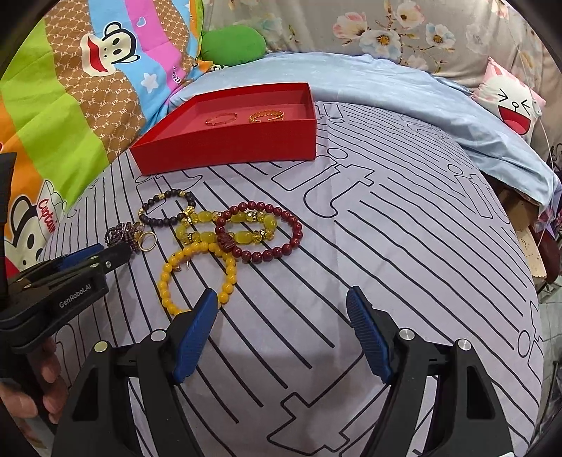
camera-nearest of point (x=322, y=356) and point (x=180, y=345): Point (x=180, y=345).
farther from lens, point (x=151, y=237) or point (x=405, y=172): Point (x=405, y=172).
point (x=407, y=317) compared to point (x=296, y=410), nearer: Point (x=296, y=410).
